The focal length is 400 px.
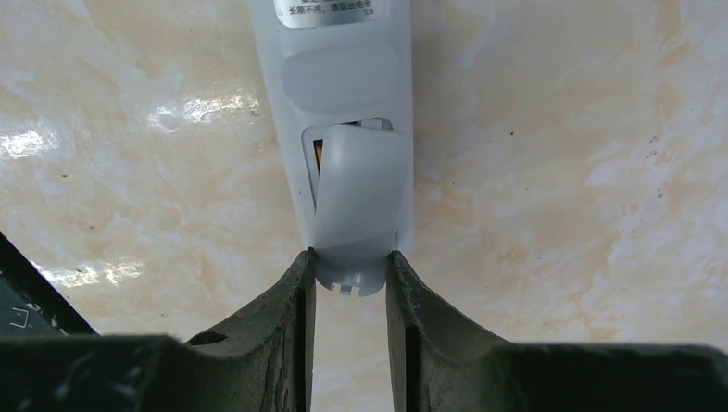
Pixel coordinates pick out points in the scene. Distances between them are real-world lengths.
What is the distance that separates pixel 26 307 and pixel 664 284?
0.328 meters

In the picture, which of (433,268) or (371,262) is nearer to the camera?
(371,262)

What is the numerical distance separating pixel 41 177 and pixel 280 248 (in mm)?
90

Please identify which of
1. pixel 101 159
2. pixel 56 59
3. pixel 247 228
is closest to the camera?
pixel 56 59

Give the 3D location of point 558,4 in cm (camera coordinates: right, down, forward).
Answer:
(6.2, -6.4, 12.6)

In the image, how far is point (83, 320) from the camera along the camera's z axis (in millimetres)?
189

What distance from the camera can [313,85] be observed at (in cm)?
11.1

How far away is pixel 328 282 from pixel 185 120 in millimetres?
74

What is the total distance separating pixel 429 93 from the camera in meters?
0.139

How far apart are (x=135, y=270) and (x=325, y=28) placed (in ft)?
0.444

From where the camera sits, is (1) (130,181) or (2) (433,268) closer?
(1) (130,181)

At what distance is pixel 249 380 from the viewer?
5.0 cm

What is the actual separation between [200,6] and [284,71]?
0.033 metres

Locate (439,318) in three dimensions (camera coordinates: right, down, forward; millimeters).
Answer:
(16, 24, 87)

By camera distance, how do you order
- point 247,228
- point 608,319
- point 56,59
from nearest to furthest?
point 56,59 → point 247,228 → point 608,319

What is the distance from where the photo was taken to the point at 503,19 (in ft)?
0.416

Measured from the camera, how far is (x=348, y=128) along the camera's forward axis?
11.7 cm

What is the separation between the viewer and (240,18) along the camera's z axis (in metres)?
0.118

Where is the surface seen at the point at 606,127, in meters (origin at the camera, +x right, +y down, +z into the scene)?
(0.096, -0.031, 0.157)

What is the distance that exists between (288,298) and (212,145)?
7.2cm

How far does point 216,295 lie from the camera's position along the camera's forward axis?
0.189 m

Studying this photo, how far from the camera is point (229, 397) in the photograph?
0.050 meters

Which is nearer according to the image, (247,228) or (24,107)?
(24,107)
